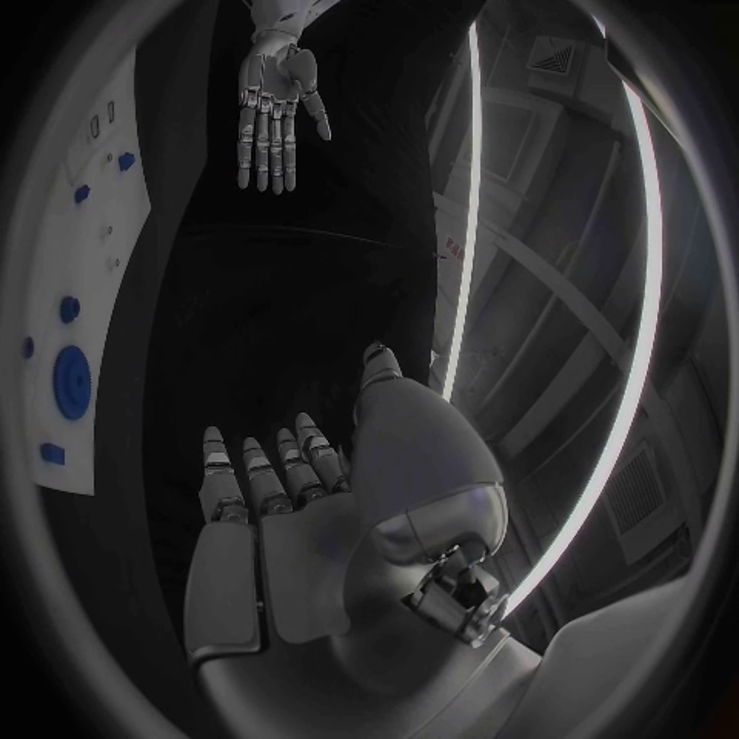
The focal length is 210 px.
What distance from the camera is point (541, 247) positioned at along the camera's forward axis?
1408 mm

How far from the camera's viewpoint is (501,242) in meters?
1.638
